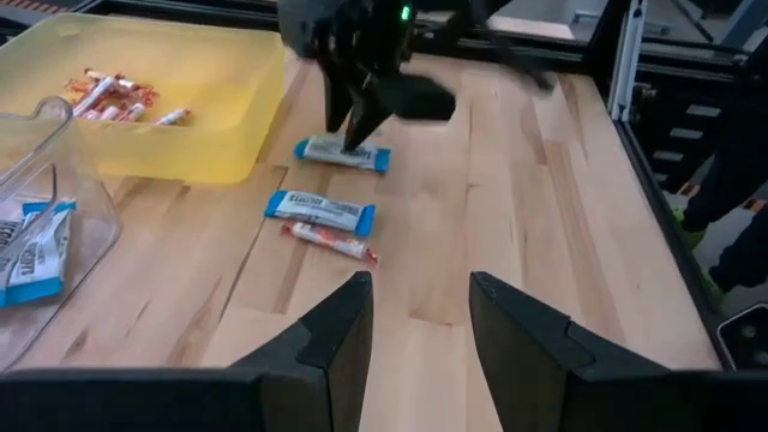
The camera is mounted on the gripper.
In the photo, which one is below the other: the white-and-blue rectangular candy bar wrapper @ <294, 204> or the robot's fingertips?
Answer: In the photo, the robot's fingertips are below the white-and-blue rectangular candy bar wrapper @ <294, 204>.
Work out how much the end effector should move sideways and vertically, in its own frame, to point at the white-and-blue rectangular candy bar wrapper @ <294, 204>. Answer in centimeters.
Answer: It's 9.1cm to the left and 4.7cm down in the gripper's frame.
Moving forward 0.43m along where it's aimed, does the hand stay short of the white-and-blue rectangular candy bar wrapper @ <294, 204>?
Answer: no
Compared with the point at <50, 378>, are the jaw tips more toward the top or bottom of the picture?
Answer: The jaw tips are nearer the top of the picture than the point at <50, 378>.
